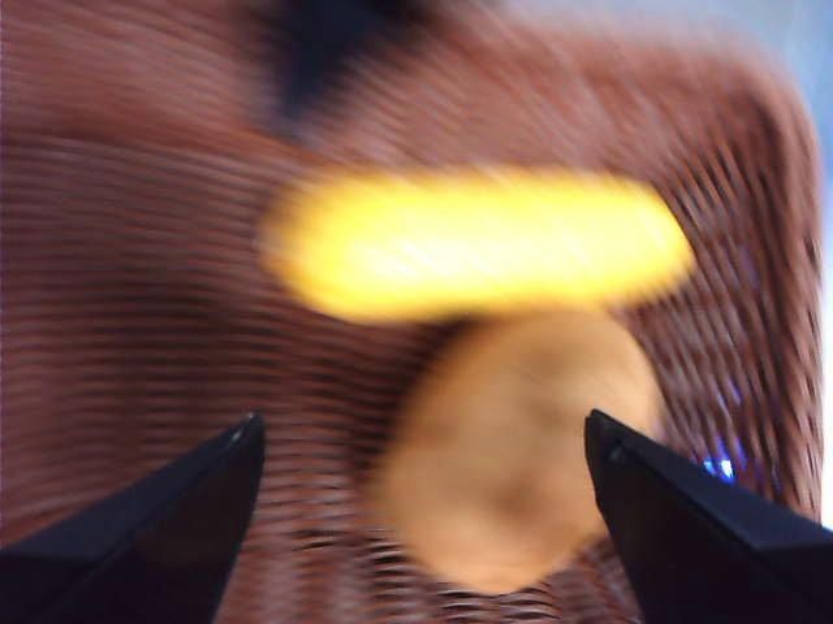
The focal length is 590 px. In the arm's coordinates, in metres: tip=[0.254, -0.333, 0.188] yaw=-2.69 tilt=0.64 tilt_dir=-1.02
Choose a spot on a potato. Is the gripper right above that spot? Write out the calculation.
Potato: pixel (514, 449)
Spot straight below the gripper: (437, 442)
Offset right in the picture ≈ 0.022 m
Offset up in the picture ≈ -0.002 m
Picture right, in the arm's axes = (cos(yaw), sin(yaw)) = (cos(-2.69), sin(-2.69)) = (-0.900, -0.436)
Picture up, in the arm's axes = (-sin(yaw), cos(yaw)) = (0.436, -0.900)
Move = offset right × picture right + offset up × picture up = 0.022 × (-0.900, -0.436) + (-0.002) × (0.436, -0.900) = (-0.021, -0.008) m
Goal = tip + move = (0.254, -0.333) + (-0.021, -0.008) = (0.233, -0.341) m
Distance to move = √((-0.021)² + (-0.008)²) = 0.022 m
Lined up (within 0.02 m)? 0.022 ≥ 0.02, so no
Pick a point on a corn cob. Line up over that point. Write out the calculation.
Corn cob: pixel (474, 246)
Spot straight below the gripper: (437, 442)
Offset right in the picture ≈ 0.013 m
Offset up in the picture ≈ 0.054 m
Picture right, in the arm's axes = (cos(yaw), sin(yaw)) = (cos(-2.69), sin(-2.69)) = (-0.900, -0.436)
Picture up, in the arm's axes = (-sin(yaw), cos(yaw)) = (0.436, -0.900)
Move = offset right × picture right + offset up × picture up = 0.013 × (-0.900, -0.436) + 0.054 × (0.436, -0.900) = (0.012, -0.054) m
Goal = tip + move = (0.254, -0.333) + (0.012, -0.054) = (0.266, -0.387) m
Distance to move = √(0.012² + (-0.054)²) = 0.055 m
Already lined up (within 0.02 m)? 0.055 ≥ 0.02, so no
